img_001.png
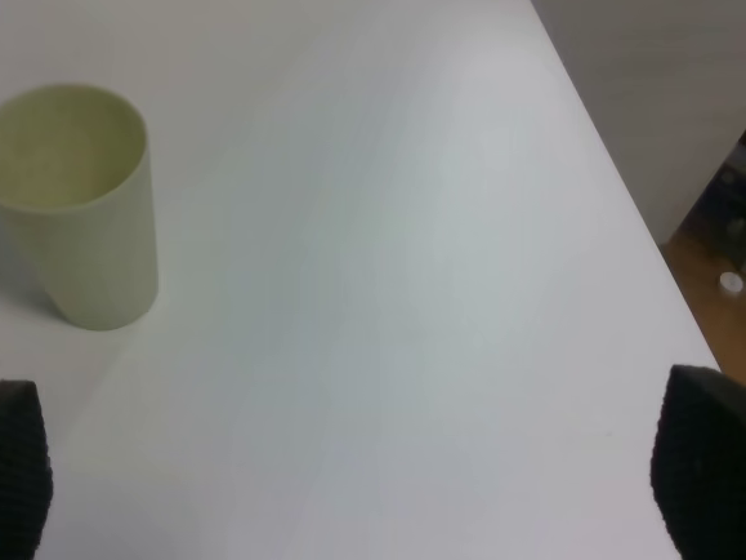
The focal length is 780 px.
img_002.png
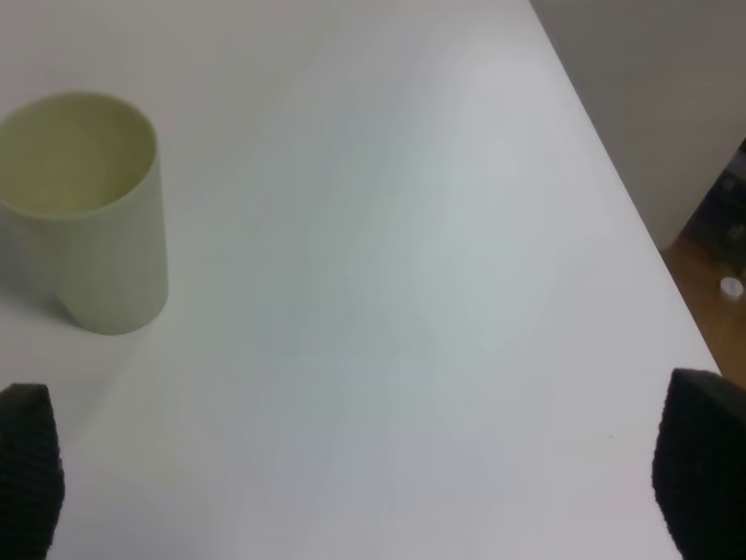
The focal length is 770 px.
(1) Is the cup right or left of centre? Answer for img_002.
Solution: left
